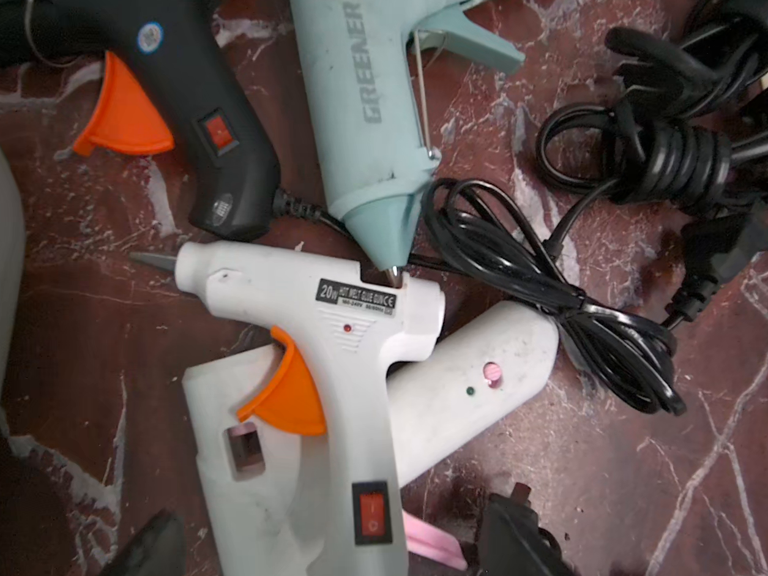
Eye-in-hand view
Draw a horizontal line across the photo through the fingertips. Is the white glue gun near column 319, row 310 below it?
No.

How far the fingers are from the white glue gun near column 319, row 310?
0.070 meters.

